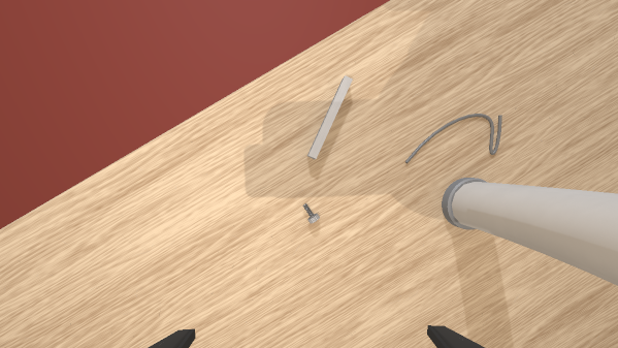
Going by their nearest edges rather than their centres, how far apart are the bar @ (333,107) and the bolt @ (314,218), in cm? 7.3
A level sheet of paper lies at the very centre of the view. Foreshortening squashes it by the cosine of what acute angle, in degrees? 6
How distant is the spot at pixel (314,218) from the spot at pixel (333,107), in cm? 17.5
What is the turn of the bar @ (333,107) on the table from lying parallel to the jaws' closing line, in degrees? 64
